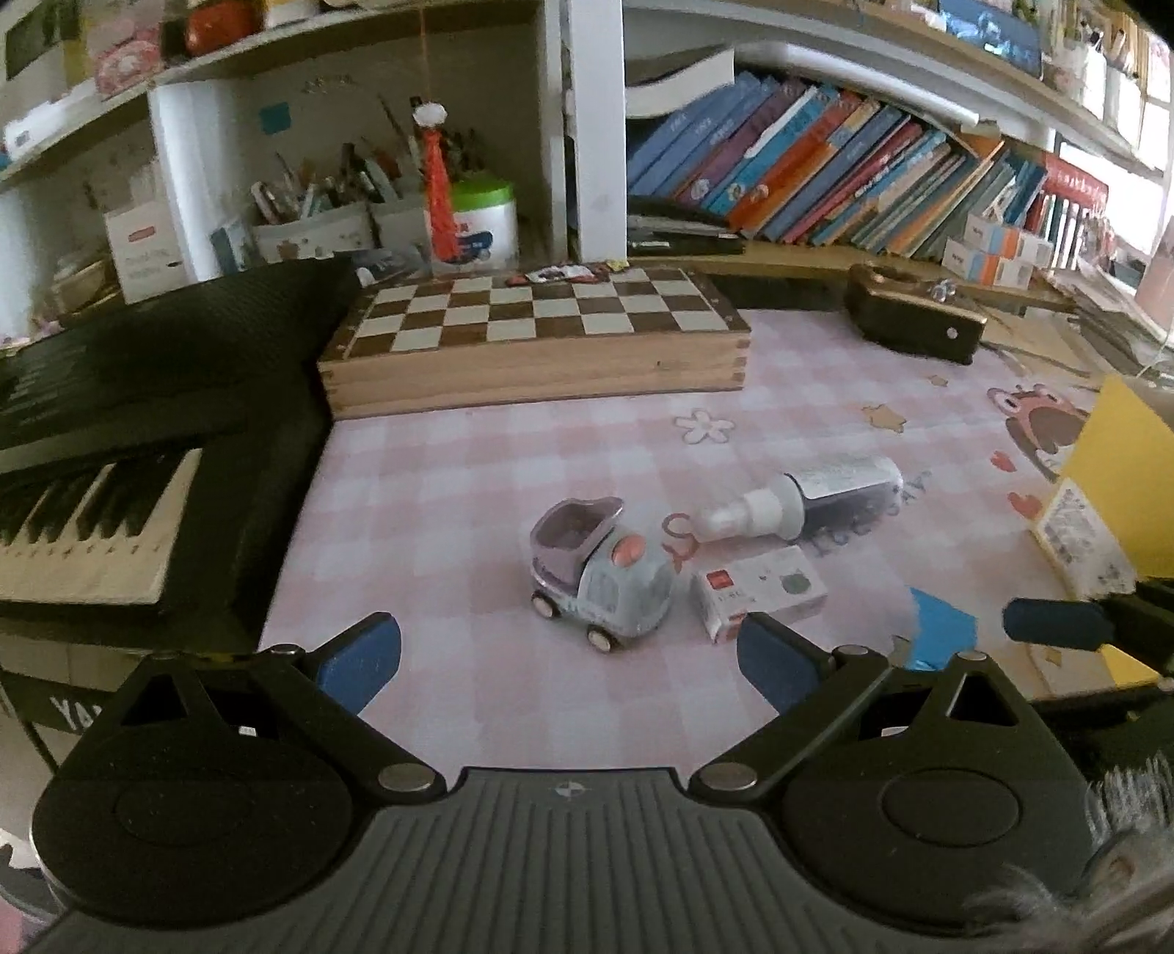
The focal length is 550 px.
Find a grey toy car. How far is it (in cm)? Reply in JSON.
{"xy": [593, 571], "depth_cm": 20.7}
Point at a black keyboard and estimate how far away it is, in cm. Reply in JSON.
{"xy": [165, 432], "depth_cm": 30.3}
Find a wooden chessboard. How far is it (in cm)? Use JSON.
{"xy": [446, 343], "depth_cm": 33.1}
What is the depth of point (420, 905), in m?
0.040
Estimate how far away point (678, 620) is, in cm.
22.8
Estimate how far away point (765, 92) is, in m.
0.411
